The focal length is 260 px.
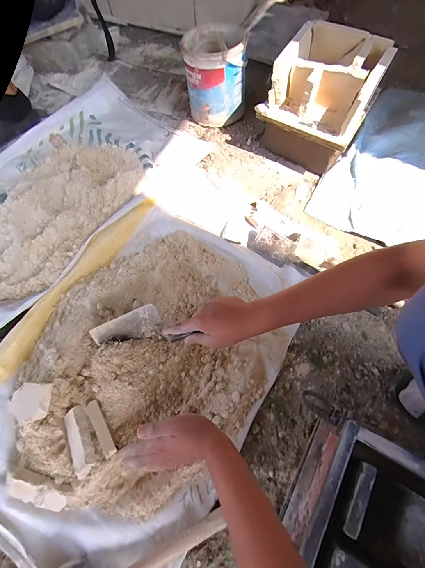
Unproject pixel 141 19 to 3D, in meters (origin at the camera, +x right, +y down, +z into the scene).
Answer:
(-0.285, -1.064, 1.063)

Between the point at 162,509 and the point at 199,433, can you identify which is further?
the point at 162,509

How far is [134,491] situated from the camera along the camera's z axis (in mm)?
465

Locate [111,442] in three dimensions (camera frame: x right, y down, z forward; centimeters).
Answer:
(-17.7, 27.7, 46.2)

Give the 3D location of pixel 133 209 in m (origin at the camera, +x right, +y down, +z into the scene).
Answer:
(-0.204, -0.191, 0.681)

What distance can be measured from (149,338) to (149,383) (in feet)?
0.281

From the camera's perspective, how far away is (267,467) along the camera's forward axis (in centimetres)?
48.6

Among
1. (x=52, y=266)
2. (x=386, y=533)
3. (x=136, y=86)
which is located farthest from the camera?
(x=136, y=86)

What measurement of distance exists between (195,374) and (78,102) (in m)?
0.938

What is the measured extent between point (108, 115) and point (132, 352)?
792mm

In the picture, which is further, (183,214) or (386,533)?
(183,214)

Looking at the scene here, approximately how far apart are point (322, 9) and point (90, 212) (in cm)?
108.4

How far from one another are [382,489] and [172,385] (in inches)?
14.93

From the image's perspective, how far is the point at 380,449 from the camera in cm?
38.4

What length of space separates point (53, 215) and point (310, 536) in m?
0.826

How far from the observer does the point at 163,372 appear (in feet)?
1.689

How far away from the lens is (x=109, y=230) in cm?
65.1

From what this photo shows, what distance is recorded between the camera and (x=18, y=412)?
0.489 meters

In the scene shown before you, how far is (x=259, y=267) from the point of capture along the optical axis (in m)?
0.640

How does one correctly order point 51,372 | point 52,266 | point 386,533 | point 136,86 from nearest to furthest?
point 386,533
point 51,372
point 52,266
point 136,86

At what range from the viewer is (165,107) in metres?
0.885

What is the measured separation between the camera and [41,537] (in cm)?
44.5

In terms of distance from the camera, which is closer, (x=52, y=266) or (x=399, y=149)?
(x=52, y=266)
